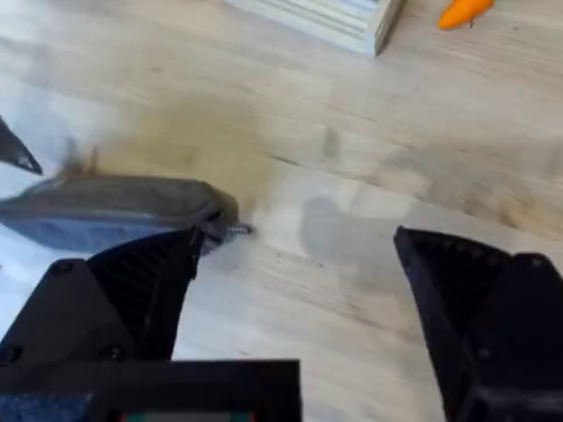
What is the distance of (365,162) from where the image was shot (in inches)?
16.94

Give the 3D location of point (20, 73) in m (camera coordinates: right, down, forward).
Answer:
(-0.307, -0.163, 0.513)

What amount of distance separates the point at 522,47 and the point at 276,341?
1.245ft

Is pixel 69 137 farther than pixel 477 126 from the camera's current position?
Yes

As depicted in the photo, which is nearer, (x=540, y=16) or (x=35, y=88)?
(x=540, y=16)

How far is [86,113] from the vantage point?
496mm

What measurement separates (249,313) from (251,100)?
228 millimetres

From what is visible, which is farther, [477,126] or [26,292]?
[26,292]

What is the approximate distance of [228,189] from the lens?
1.517ft

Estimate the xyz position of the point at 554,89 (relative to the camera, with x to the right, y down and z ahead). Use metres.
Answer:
(0.254, -0.113, 0.390)

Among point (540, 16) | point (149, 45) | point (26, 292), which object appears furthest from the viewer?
point (26, 292)

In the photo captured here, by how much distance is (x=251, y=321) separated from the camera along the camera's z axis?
46.2 centimetres

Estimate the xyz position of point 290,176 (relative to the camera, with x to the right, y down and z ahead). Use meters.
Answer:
(0.009, -0.036, 0.447)

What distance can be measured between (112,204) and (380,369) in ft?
1.013

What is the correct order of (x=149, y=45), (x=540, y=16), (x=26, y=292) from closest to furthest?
1. (x=540, y=16)
2. (x=149, y=45)
3. (x=26, y=292)

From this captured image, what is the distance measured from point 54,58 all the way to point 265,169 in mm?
284

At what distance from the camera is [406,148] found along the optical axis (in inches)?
16.58

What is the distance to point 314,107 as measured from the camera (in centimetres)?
43.9

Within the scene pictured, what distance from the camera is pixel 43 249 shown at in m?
0.513

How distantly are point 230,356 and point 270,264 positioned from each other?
11.2 centimetres

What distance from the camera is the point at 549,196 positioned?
1.294ft

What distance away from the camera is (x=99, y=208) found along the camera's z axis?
401 mm

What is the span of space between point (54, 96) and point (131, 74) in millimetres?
101
